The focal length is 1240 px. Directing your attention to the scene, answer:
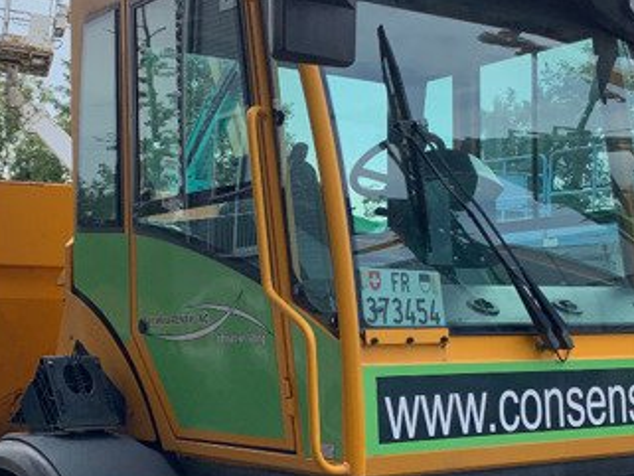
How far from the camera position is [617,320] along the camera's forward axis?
400 cm

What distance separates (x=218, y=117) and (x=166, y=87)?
35 centimetres

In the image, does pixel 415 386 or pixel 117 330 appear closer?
pixel 415 386

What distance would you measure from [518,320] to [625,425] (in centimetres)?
56

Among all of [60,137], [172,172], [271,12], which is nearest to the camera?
[271,12]

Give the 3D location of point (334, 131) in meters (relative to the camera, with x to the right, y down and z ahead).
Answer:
(0.05, -0.29, 3.48)

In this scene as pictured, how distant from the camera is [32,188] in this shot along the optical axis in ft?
16.7

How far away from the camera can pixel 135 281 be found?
4.13 m

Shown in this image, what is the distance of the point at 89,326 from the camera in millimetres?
4400

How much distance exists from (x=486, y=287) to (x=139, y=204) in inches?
48.0

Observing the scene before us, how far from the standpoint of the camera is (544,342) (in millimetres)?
3699

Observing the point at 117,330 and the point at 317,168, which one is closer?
the point at 317,168

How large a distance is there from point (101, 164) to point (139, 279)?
511 millimetres

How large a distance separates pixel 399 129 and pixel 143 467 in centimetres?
132

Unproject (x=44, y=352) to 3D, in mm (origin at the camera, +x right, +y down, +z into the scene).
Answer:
(-1113, 467, 5014)

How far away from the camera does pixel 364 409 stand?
3.25 meters

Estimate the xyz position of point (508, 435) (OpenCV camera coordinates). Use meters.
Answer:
(0.56, 0.58, 3.59)

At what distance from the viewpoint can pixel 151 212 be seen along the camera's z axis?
4087 mm

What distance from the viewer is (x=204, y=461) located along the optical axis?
151 inches

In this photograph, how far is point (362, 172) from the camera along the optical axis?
3.51 metres

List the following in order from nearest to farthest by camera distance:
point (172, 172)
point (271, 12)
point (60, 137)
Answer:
point (271, 12), point (172, 172), point (60, 137)

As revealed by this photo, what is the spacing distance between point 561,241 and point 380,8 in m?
0.96

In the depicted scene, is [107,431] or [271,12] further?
[107,431]
